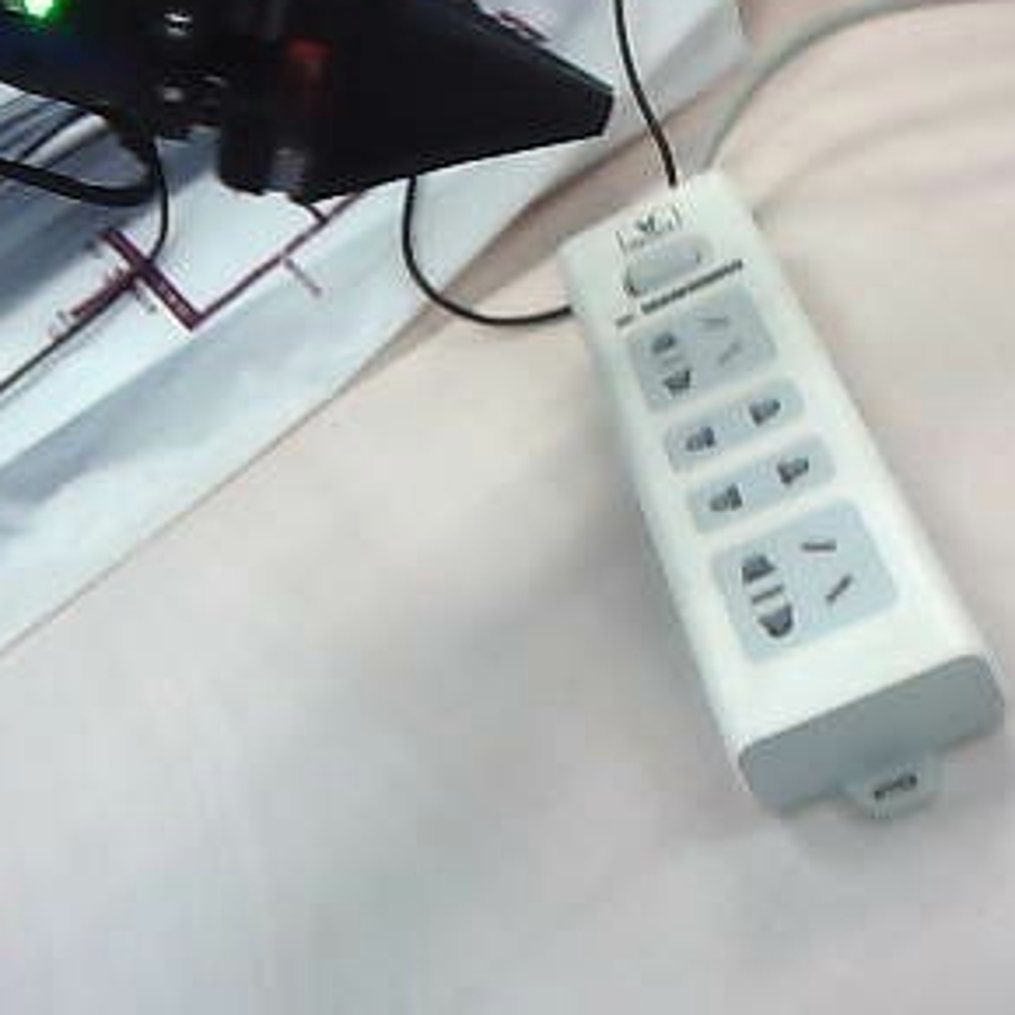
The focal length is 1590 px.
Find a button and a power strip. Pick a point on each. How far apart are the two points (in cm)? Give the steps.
Button: at (656, 267), depth ≈ 43.7 cm
Power strip: at (834, 642), depth ≈ 32.8 cm
Gap in the image plane ≈ 9.8 cm
Depth gap = 43.7 − 32.8 = 10.9 cm
Total distance = √(gap in the image plane² + depth gap²) = √(9.8² + 10.9²) = 14.7 cm
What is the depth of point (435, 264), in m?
0.523
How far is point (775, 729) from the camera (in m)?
0.320
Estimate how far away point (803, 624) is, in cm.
33.4
